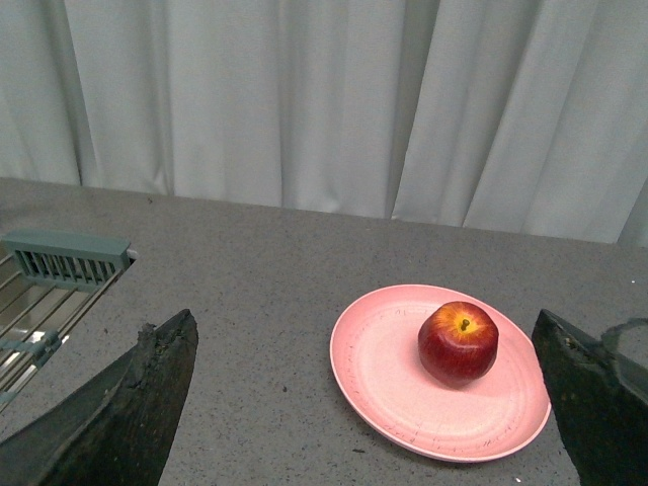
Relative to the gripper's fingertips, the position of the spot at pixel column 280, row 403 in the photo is lower.
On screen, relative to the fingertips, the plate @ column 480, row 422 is lower.
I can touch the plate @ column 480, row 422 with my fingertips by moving 14.2 centimeters right, 27.2 centimeters down and 17.3 centimeters forward.
